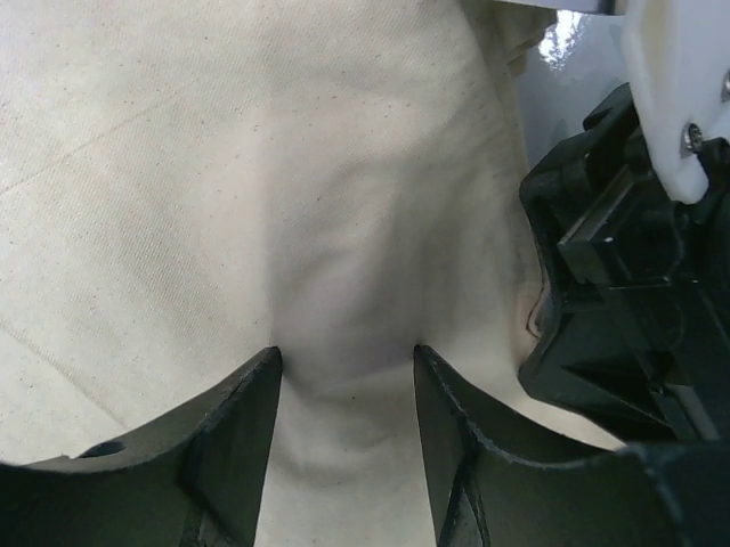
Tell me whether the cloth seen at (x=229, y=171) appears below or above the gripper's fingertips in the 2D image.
The cloth seen at (x=229, y=171) appears above the gripper's fingertips in the 2D image.
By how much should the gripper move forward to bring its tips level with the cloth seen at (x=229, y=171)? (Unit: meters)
Estimated 0.029 meters.
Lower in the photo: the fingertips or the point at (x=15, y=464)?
The point at (x=15, y=464) is lower in the photo.
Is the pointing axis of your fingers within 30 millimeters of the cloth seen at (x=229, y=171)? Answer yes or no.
no
